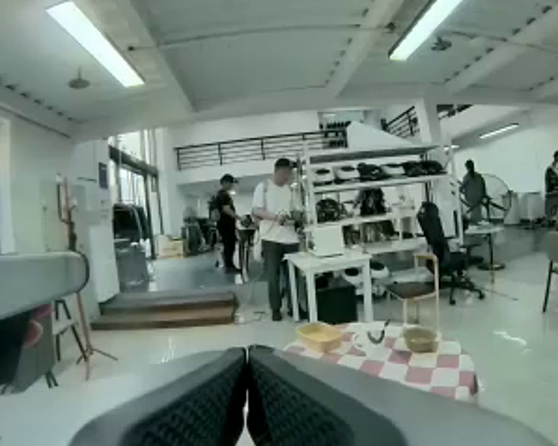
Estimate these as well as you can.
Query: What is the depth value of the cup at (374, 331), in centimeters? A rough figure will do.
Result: About 84 cm.
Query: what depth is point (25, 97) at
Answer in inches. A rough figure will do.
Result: It's about 89 in away.
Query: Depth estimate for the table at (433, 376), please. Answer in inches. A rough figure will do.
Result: Roughly 27 in.
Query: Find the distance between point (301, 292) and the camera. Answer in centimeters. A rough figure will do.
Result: Around 315 cm.
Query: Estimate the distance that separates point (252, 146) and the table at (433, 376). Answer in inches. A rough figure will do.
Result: That's roughly 191 in.
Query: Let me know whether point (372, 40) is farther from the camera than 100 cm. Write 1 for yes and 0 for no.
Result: 1
